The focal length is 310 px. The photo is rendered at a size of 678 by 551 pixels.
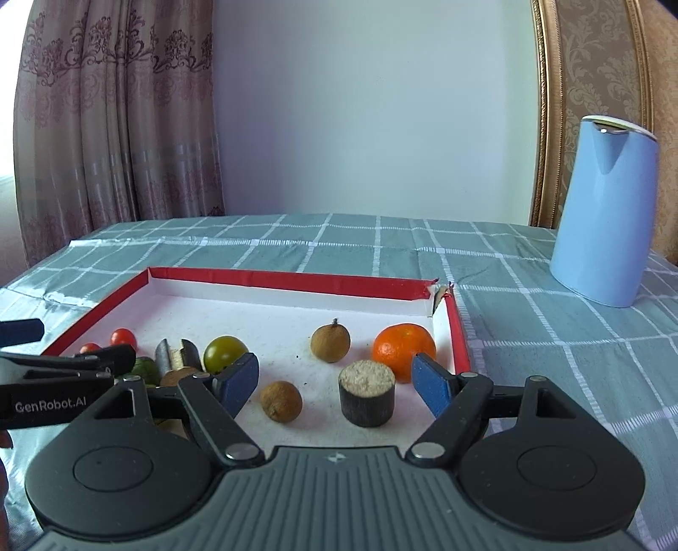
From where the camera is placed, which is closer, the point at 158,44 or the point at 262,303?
the point at 262,303

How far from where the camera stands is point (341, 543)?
0.04 meters

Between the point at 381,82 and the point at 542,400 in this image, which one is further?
the point at 381,82

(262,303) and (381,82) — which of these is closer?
(262,303)

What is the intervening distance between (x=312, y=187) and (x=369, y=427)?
3.484 feet

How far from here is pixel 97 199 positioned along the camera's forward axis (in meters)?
0.75

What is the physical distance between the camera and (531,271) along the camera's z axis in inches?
14.74

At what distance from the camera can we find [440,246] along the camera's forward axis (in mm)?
447

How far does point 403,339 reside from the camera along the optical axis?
20.6 centimetres

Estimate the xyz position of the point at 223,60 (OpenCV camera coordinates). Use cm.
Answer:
(-46.7, -92.4, 102.5)

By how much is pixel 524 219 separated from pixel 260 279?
911 millimetres

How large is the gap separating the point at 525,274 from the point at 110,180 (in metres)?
1.08

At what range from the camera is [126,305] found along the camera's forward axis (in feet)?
0.93

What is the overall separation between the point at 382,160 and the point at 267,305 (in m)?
0.85

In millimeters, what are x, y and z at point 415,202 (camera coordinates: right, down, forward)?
(270, -265, 1016)

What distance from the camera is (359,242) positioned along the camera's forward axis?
0.47 meters

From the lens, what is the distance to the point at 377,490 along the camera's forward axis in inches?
1.82
